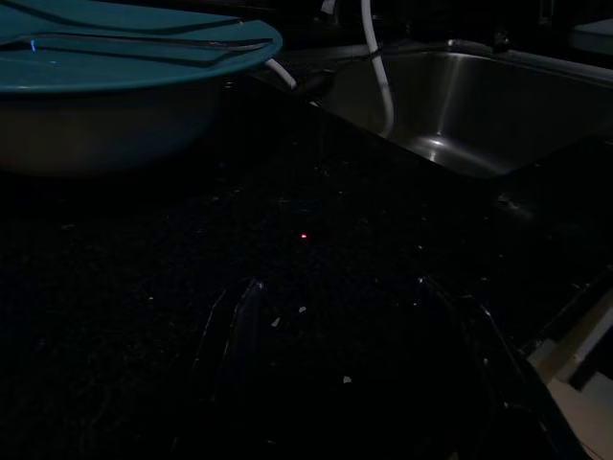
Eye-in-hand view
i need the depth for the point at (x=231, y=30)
It's 25.0 centimeters away.
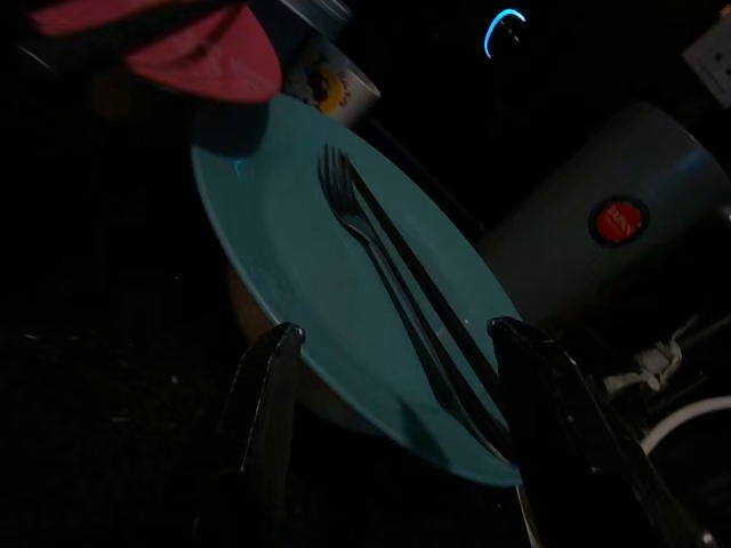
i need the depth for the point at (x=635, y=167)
It's 40.5 centimeters away.
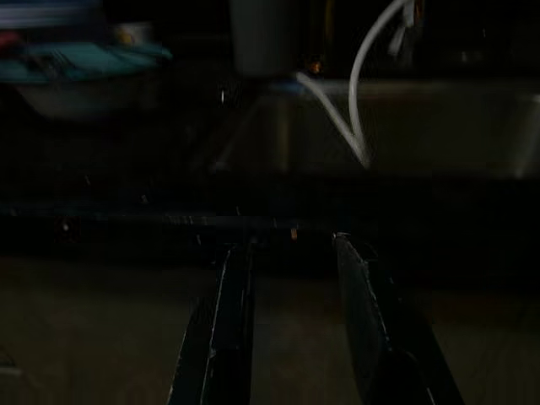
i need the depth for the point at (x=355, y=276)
It's 8.6 centimeters away.
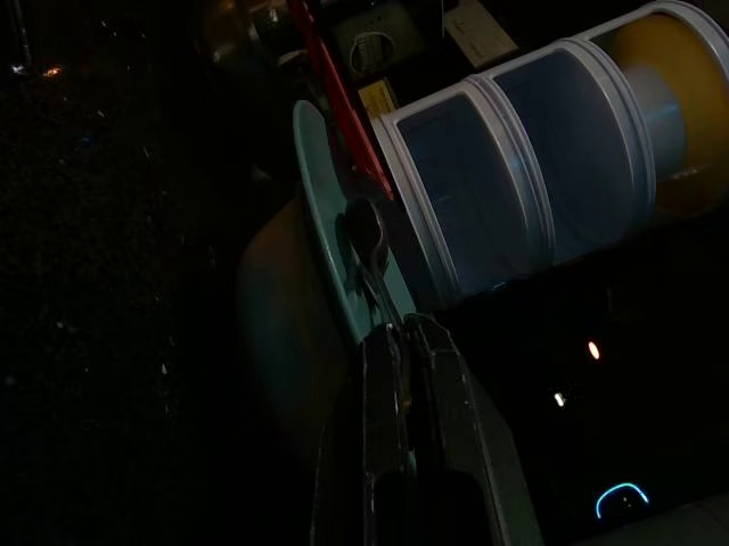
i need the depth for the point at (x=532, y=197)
It's 45.9 centimeters away.
